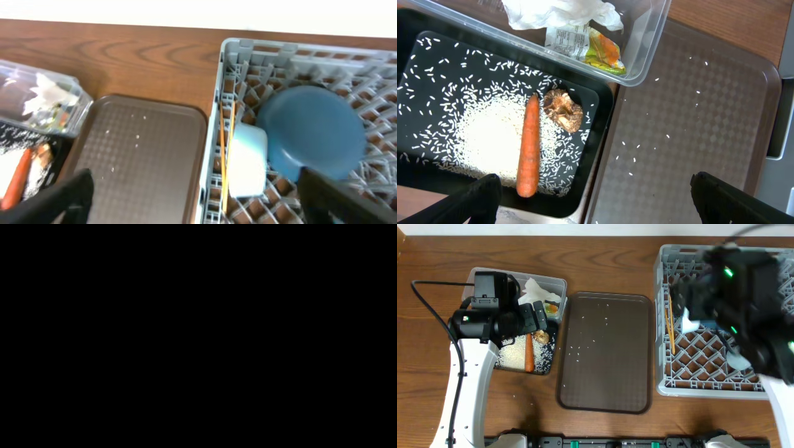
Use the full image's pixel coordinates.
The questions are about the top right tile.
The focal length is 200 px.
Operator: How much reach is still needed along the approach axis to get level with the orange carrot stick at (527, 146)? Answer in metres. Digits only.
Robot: 0.145
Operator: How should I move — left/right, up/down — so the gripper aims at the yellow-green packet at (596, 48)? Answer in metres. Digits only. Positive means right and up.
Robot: (0.000, 0.032)
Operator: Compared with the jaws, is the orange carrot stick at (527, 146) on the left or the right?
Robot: left
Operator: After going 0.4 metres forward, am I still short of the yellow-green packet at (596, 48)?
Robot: no
